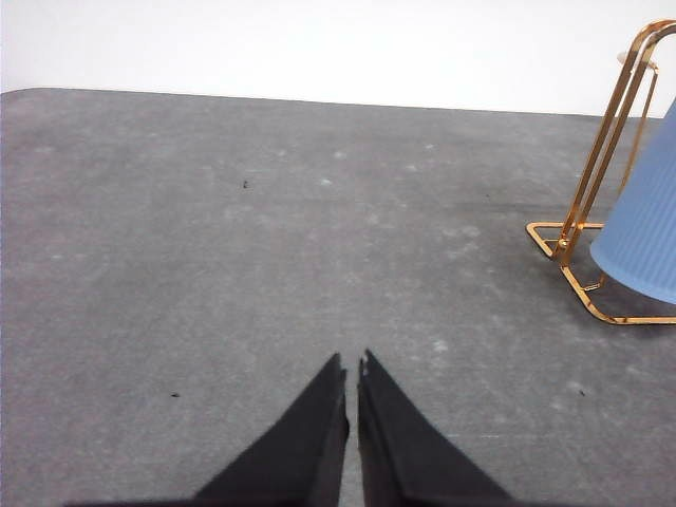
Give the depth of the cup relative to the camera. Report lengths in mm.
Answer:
approx. 275 millimeters
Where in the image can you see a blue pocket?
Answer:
not in this picture
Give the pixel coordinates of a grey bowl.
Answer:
not in this picture
